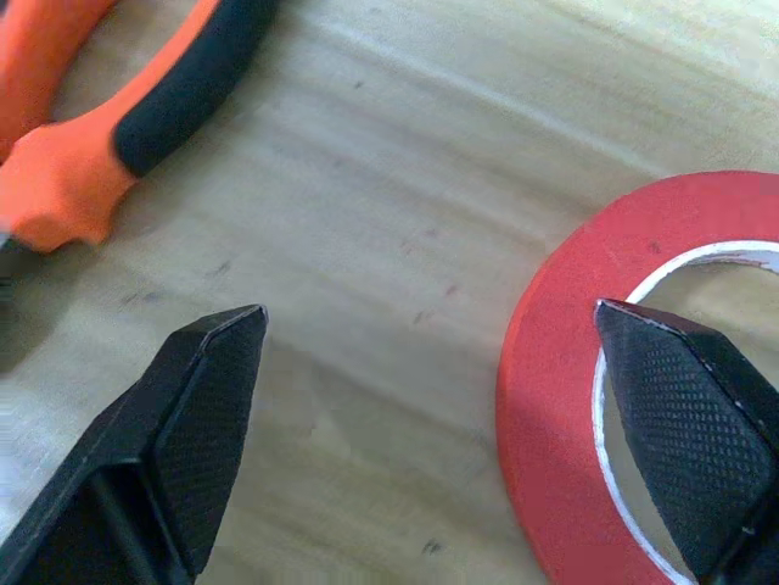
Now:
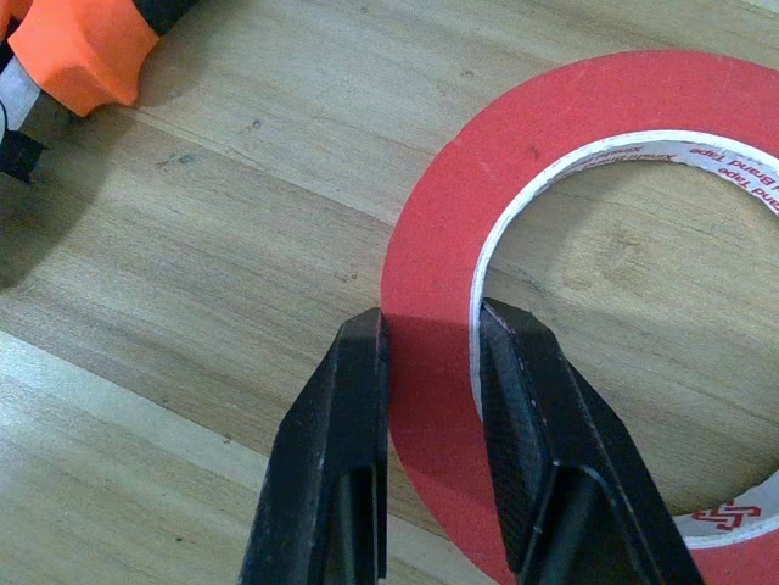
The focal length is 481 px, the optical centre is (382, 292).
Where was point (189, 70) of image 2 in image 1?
[164, 209]
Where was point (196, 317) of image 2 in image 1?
hidden
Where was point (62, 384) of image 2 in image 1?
out of view
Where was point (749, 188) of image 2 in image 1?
hidden
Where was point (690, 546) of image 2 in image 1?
out of view
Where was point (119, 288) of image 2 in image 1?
[68, 426]
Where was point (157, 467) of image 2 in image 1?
out of view
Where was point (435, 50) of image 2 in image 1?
[402, 208]
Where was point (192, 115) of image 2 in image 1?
[163, 253]
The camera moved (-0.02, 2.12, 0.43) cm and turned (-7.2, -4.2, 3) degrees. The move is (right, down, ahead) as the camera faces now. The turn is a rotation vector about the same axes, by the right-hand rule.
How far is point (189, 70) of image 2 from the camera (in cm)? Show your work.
Same point in image 1: (164, 209)
Lens distortion: small
Without the rotation = (164, 209) rotated by (7.2, 4.2, -3) degrees = (194, 159)
Shift in y = 159 - 70 = 89 px
Pixels from centre = 159 - 292 = -133 px
Depth = (focal length * move down - pixels from centre * move ahead) / shift = (481 * 2.12 - (-133) * 0.43) / 89 = (1019.72 - (-57.19)) / 89 = 1076.91 / 89 = 12.1 cm
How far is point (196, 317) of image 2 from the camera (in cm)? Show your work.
Same point in image 1: hidden, so can't triangulate
Depth by eye ≈ 11.3 cm
